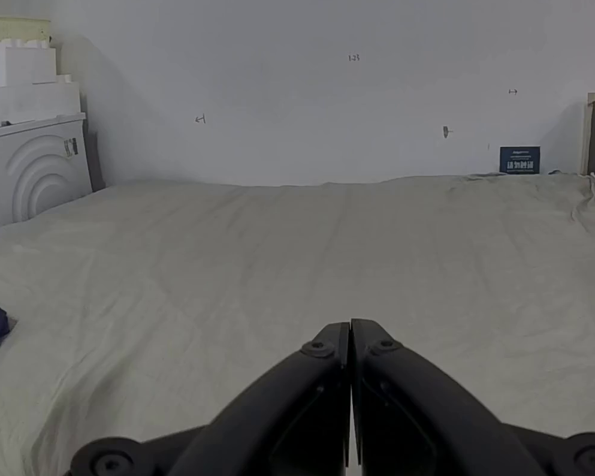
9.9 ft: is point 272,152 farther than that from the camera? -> no
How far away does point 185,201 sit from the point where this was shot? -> I'd estimate 3.7 ft.
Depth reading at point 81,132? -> I'd say 4.4 ft.
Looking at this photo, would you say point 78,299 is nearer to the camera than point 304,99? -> yes
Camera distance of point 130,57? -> 4.3 ft.
